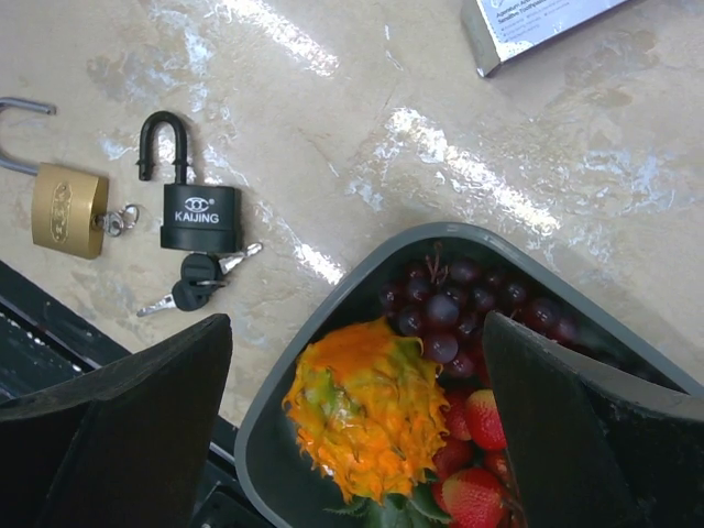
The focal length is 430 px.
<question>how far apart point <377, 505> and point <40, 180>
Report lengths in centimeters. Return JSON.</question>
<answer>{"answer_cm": 34.8}</answer>
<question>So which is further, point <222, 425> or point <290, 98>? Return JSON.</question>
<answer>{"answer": "point <222, 425>"}</answer>
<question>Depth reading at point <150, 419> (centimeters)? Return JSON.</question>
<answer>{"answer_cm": 9.2}</answer>
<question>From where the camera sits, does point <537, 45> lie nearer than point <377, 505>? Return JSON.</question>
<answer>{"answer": true}</answer>
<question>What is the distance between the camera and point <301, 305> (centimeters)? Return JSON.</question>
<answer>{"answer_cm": 33.9}</answer>
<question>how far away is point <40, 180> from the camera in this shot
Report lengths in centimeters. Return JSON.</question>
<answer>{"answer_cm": 33.0}</answer>
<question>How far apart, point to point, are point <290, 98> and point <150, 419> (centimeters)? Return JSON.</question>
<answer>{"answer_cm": 26.7}</answer>
